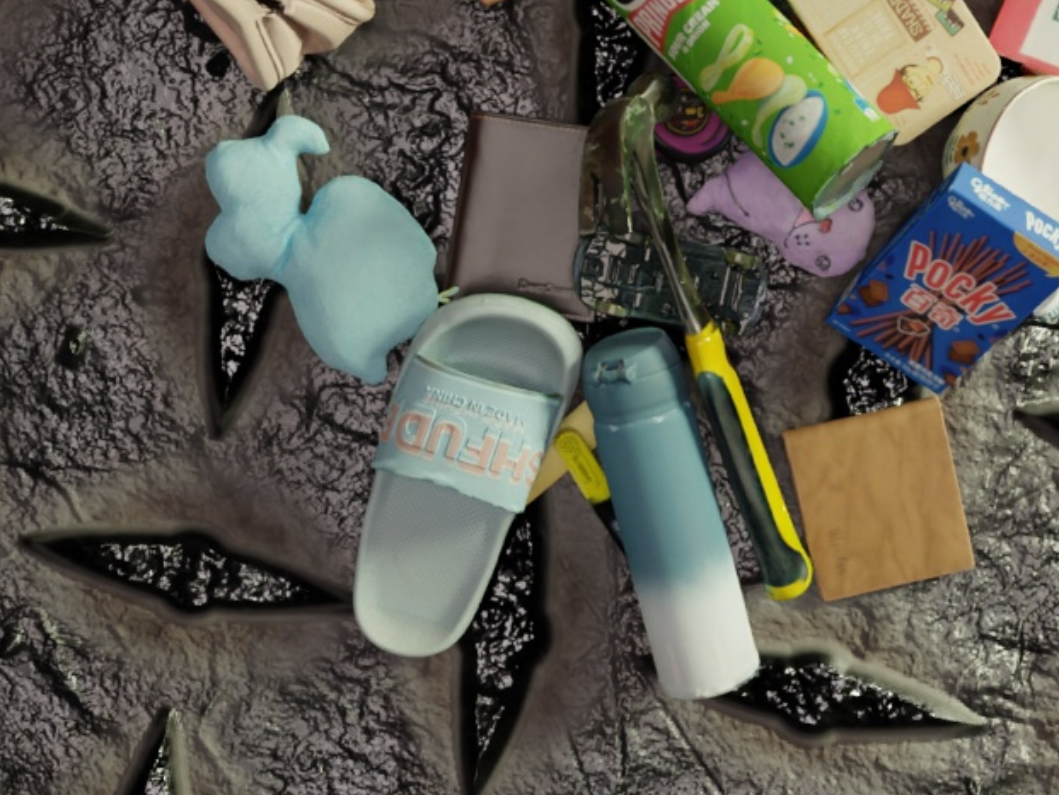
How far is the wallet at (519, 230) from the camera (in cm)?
96.6
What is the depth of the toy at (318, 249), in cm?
95.1
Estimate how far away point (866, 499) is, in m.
0.97
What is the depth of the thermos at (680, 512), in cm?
94.2
